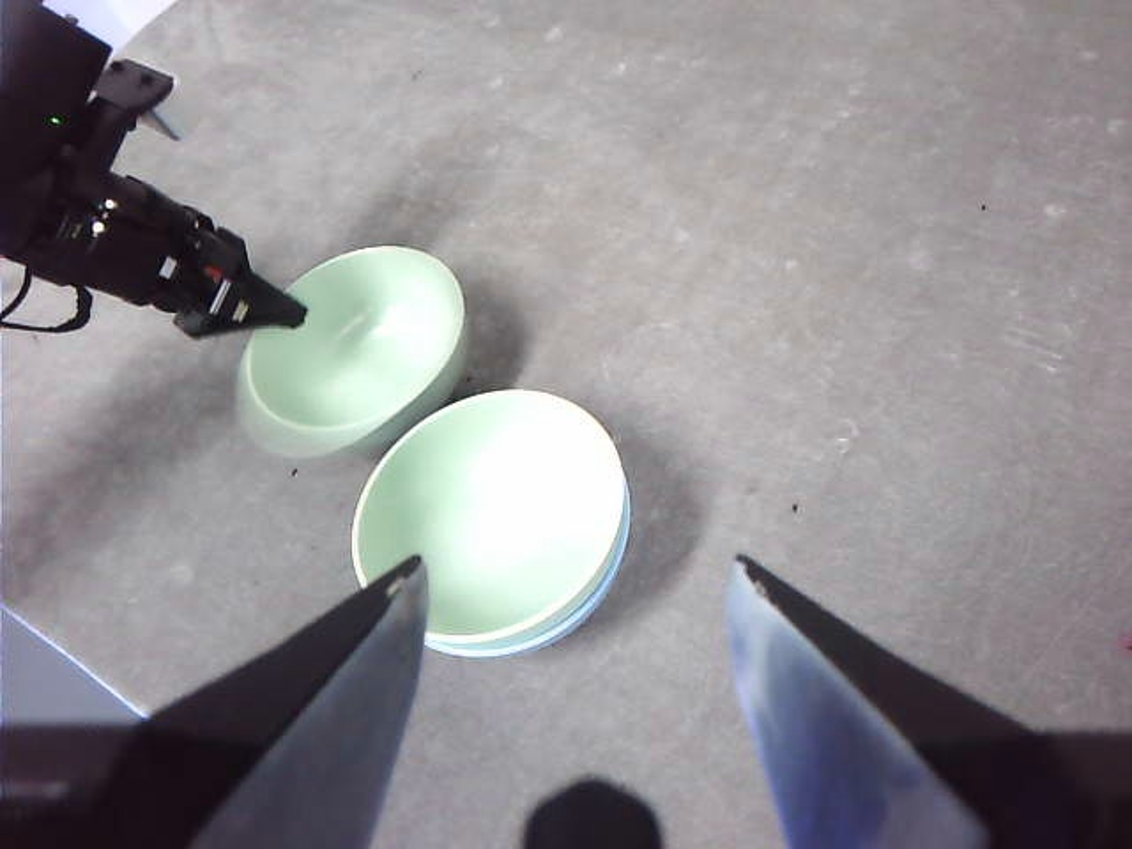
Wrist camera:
> check: width of the loose bowl < 31 centimetres?
[1] No [2] Yes
2
> How far away does the loose bowl sit from the point where this was shot?
[1] 52.7 centimetres [2] 87.3 centimetres [3] 31.8 centimetres [4] 144.8 centimetres
1
